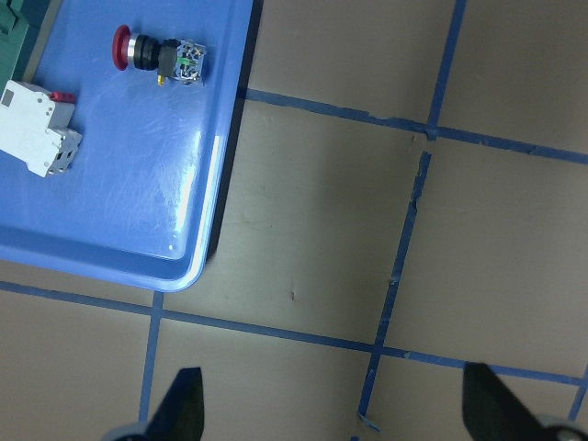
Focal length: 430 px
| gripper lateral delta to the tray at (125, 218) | left by 7.4 in |
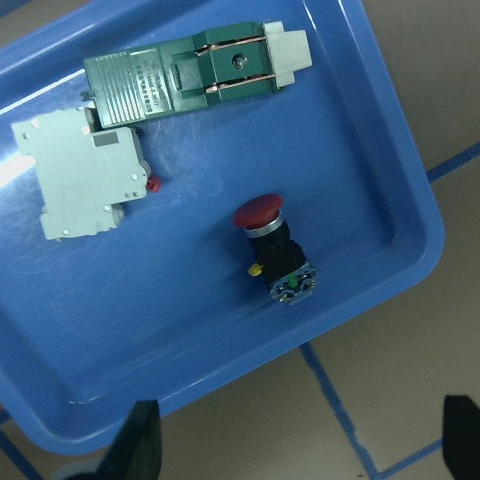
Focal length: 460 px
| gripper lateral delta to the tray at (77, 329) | left by 5.6 in |
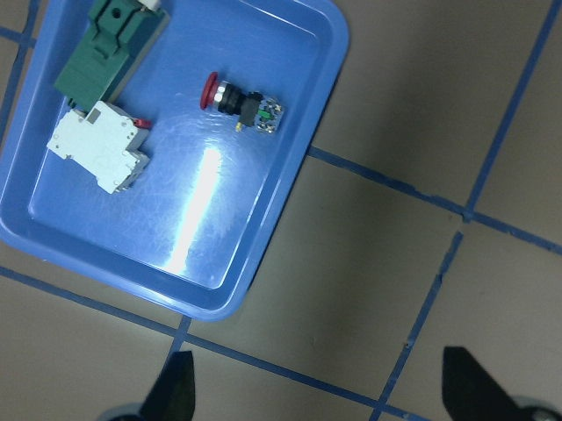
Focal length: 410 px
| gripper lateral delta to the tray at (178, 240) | left by 4.9 in |
